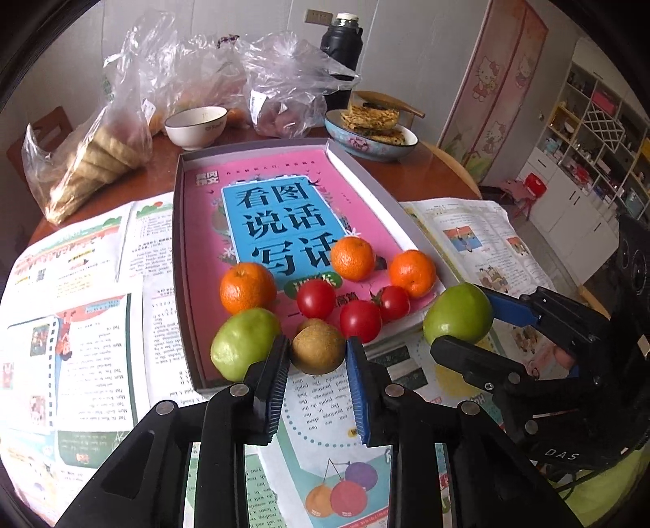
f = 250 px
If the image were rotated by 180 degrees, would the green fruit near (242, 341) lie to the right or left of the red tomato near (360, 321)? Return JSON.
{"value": "right"}
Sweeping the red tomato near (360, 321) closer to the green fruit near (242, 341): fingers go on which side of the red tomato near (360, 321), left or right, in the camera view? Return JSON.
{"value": "right"}
